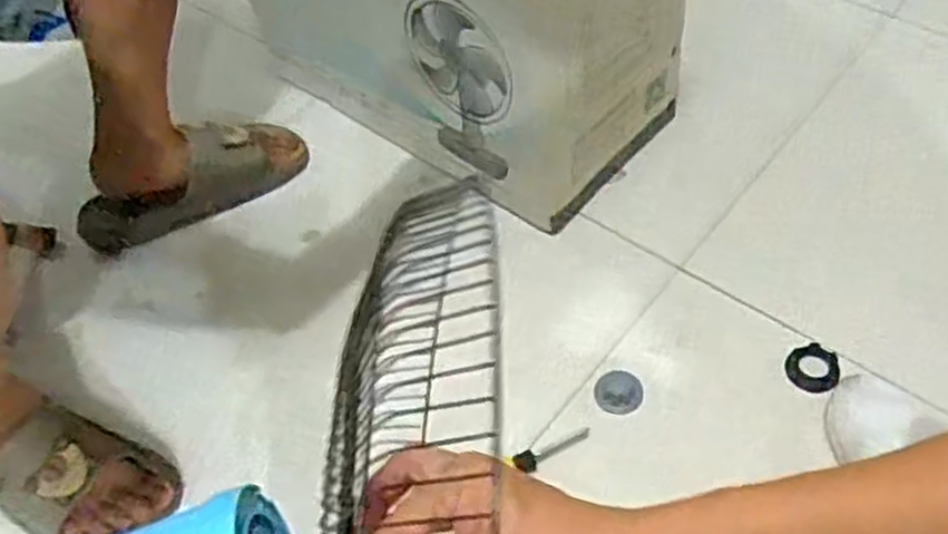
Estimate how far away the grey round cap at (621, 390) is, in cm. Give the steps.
Opposite edges: (592, 392), (643, 392)
Real size ≈ 5.5 cm
Size in the image = 643 - 592 = 51 px
Focal length ≈ 840 px
Distance from the camera = focal length * real size / size in the image = 840 * 5.5 / 51 = 90.6 cm
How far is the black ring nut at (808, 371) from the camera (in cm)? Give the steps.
Opposite edges: (783, 368), (840, 368)
Real size ≈ 6.2 cm
Size in the image = 840 - 783 = 57 px
Distance from the camera = focal length * real size / size in the image = 840 * 6.2 / 57 = 91.4 cm
